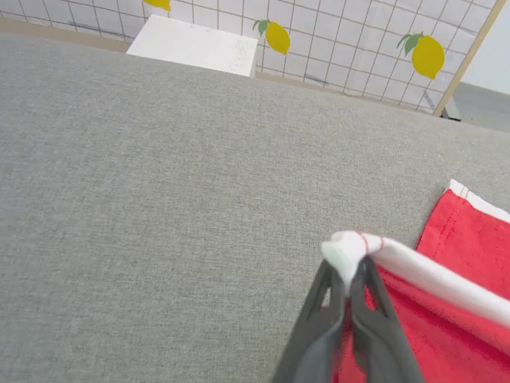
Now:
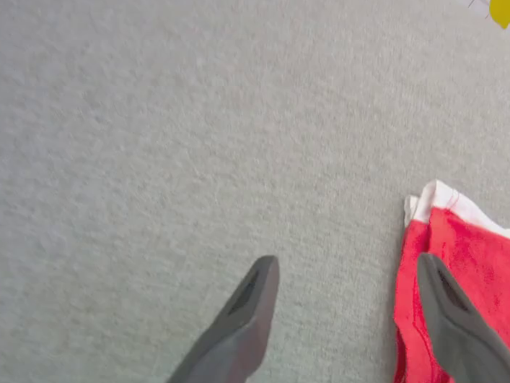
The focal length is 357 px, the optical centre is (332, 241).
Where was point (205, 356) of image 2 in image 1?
on the gripper
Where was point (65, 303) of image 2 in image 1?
out of view
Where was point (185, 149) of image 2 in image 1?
out of view
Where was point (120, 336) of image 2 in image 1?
out of view
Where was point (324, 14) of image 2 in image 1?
[211, 201]
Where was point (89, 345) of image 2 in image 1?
out of view
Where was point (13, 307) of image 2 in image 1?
out of view
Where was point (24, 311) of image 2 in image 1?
out of view
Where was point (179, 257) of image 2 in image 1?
out of view
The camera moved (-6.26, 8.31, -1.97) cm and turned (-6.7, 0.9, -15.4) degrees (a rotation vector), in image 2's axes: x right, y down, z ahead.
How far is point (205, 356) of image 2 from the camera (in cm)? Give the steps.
Match in image 1: it moves with the camera, so can't triangulate
Depth by eye: about 7.3 cm
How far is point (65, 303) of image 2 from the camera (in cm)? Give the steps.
Match in image 1: out of view, so can't triangulate
Depth by eye: about 13.9 cm
